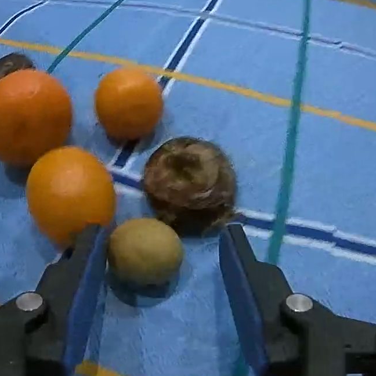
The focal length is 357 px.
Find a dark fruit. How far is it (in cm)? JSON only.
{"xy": [190, 184], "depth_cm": 13.4}
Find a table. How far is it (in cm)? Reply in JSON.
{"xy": [358, 66], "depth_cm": 20.9}
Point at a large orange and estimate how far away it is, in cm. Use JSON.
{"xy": [23, 115], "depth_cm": 14.4}
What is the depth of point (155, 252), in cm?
11.4
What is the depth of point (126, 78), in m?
0.167
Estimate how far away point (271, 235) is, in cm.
13.5
